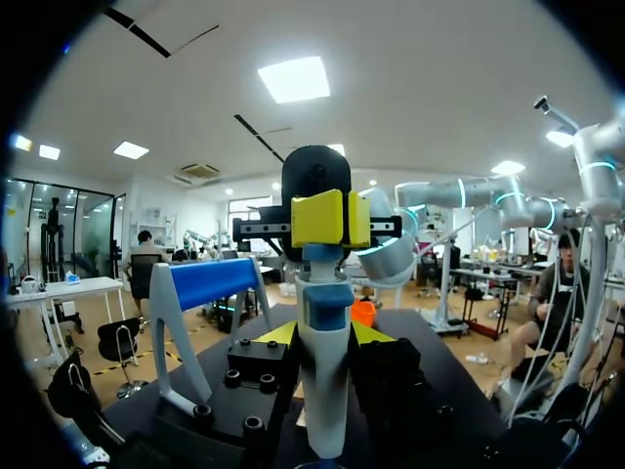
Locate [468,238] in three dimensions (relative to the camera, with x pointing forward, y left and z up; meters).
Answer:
(5.087, -4.336, 0.175)

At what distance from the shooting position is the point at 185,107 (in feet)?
5.330

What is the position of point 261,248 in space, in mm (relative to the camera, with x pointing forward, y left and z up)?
(5929, 1804, -115)

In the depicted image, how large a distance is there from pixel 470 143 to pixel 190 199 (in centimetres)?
641.4

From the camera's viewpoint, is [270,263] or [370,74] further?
[270,263]

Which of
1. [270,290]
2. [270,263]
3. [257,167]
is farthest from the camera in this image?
[270,263]

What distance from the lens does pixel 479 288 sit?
341.4cm

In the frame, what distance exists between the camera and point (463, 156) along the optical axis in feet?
9.416

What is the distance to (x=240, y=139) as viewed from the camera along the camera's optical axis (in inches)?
104.81

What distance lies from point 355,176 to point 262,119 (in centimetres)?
259.0

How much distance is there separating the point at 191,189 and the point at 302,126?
376.8 centimetres

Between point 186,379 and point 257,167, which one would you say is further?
point 257,167

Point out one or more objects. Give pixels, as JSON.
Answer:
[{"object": "pipette", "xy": [324, 382]}]

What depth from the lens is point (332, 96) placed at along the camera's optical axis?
6.028ft

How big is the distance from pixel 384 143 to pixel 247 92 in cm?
215.8

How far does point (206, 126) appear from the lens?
213.3 centimetres

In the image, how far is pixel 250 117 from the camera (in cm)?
214.2

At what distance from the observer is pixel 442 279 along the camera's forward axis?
2.327m
